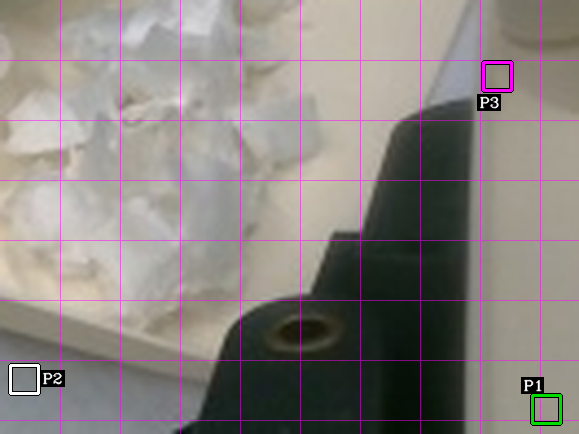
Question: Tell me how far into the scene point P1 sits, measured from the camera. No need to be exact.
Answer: From where the picture was taken, point P1 is about 7 cm away.

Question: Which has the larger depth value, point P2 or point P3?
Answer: Of point P2 and point P3, the more distant from the viewpoint is point P2.

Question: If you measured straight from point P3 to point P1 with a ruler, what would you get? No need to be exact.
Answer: The distance separating point P3 and point P1 is roughly 4 cm.

